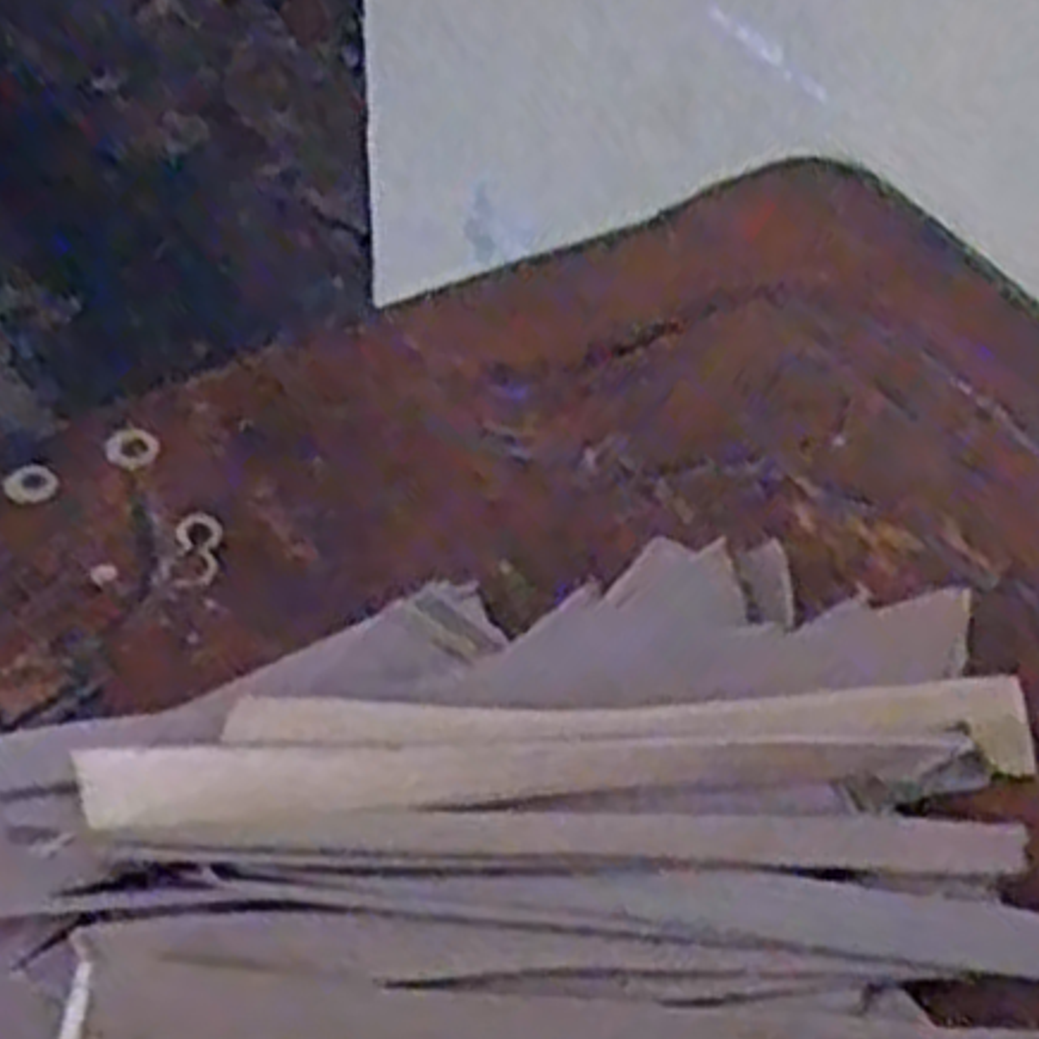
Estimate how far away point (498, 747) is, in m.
0.367
